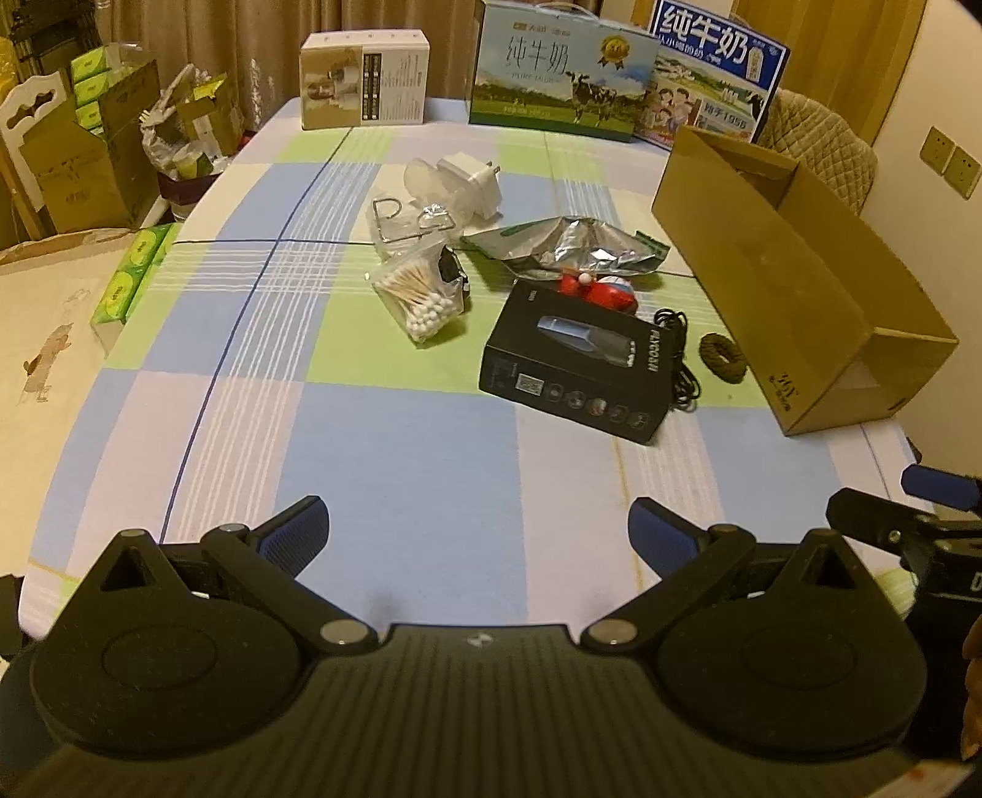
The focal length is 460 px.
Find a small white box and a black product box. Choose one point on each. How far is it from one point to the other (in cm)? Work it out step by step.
Small white box: at (363, 80), depth ≈ 51.6 cm
Black product box: at (583, 369), depth ≈ 28.4 cm
Gap across the image ≈ 47.5 cm
Depth gap = 51.6 - 28.4 = 23.2 cm
Distance = √(gap across the image² + depth gap²) = √(47.5² + 23.2²) = 52.9 cm
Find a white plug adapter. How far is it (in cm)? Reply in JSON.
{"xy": [470, 185], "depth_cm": 40.2}
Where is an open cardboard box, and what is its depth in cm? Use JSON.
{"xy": [792, 271], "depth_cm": 30.0}
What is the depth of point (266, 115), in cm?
129.7
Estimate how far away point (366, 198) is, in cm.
45.8
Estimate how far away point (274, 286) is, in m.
0.362
